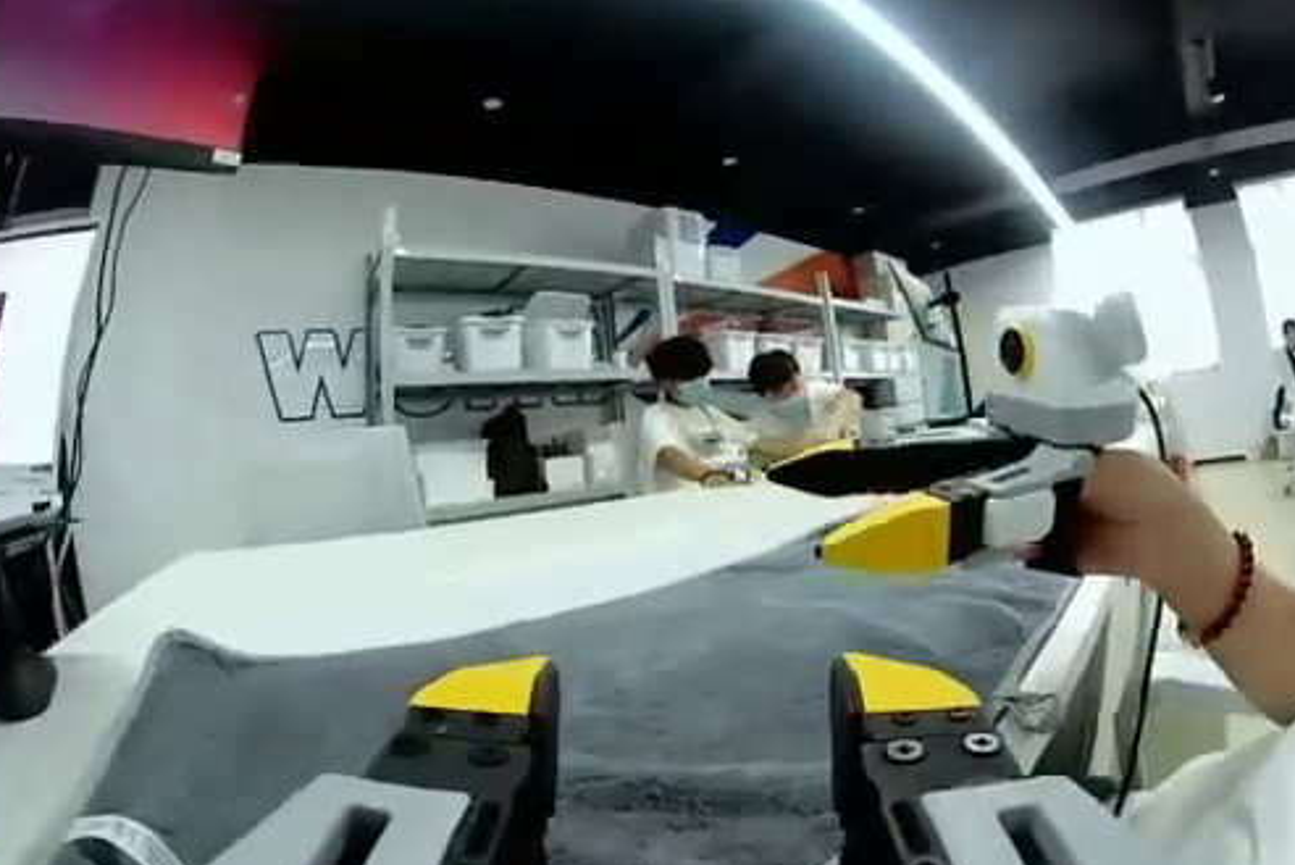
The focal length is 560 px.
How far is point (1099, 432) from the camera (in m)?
0.203
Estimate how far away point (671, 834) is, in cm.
14.4
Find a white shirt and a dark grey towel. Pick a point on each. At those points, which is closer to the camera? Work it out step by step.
White shirt: pixel (715, 437), depth ≈ 195.3 cm
Dark grey towel: pixel (692, 824), depth ≈ 14.8 cm
Compare the depths: 14.8 < 195.3
Closer: dark grey towel
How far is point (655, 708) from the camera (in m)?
0.243
